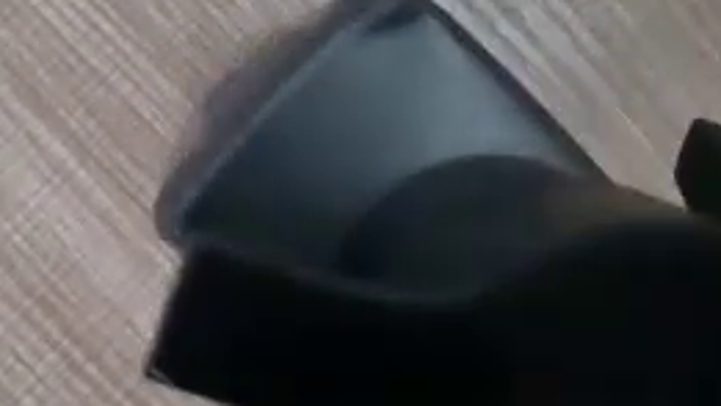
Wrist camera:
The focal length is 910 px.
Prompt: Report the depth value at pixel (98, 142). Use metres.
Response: 0.181 m.

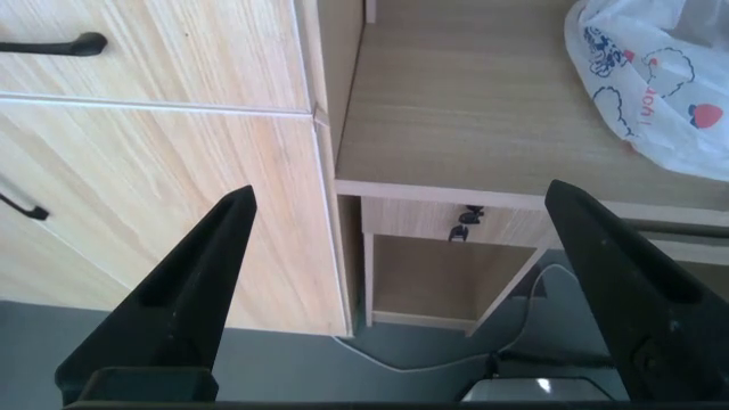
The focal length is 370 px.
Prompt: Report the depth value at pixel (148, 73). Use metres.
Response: 0.305 m.

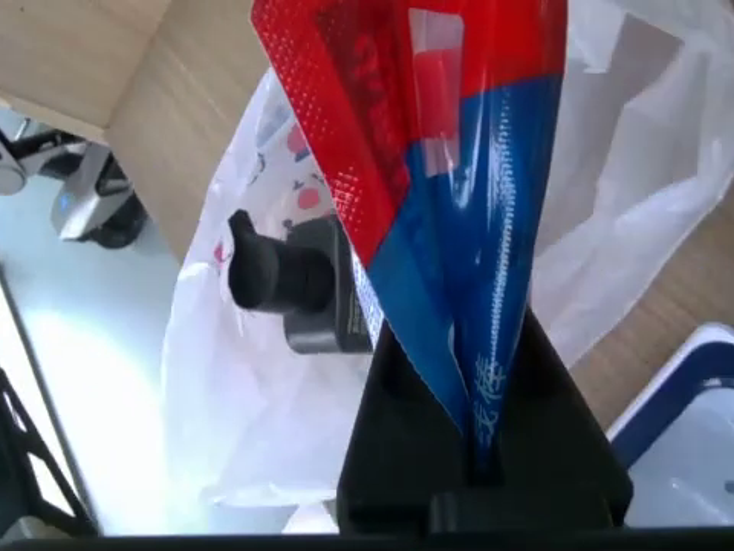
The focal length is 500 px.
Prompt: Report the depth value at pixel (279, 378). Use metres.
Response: 0.286 m.

